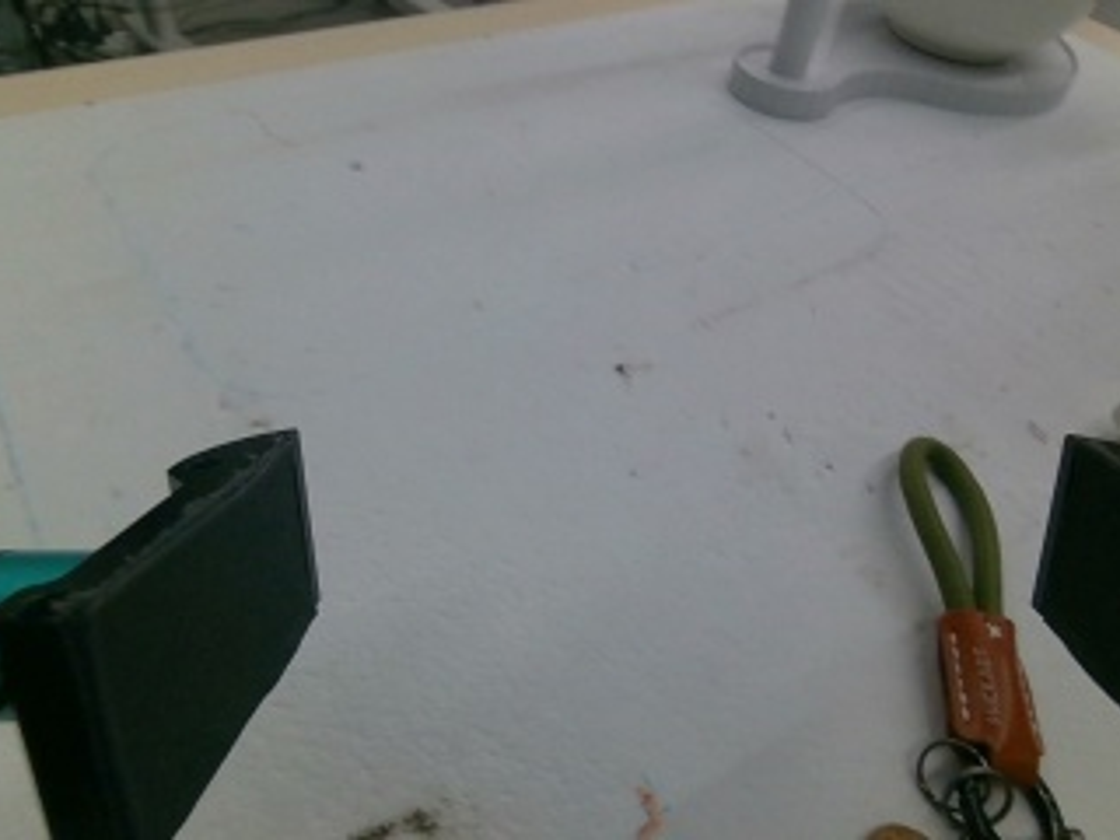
Which way should the orange tag located at (988,691) slide to get closer to the centre of the photo, right or left?
Options: left | right

left

On which side should I place a label so it stays clear of the orange tag located at (988,691), left or right?
Options: right | left

left

